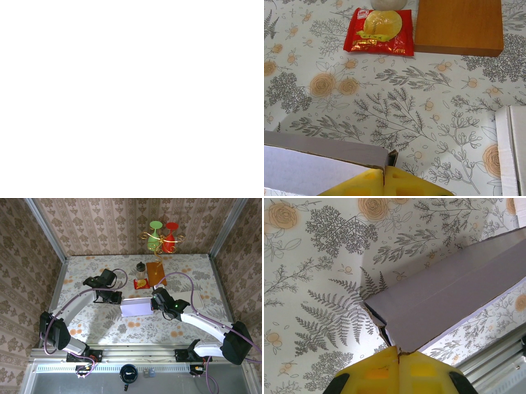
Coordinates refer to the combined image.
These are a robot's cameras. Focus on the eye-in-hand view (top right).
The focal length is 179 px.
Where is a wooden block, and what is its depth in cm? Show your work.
Position in the image: (458, 25)
Edges: (415, 28), (502, 28)
Size in pixels = 502 − 415 = 87 px
True size ≈ 12.0 cm
Depth = focal length × true size ÷ size in pixels = 179 × 12.0 ÷ 87 = 24.7 cm
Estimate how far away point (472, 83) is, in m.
0.246
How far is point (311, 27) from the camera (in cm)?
31.1
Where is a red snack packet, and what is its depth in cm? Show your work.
Position in the image: (379, 31)
Edges: (348, 30), (412, 33)
Size in pixels = √((412 − 348)² + (33 − 30)²) = 64 px
True size ≈ 10.2 cm
Depth = focal length × true size ÷ size in pixels = 179 × 10.2 ÷ 64 = 28.5 cm
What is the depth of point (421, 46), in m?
0.258
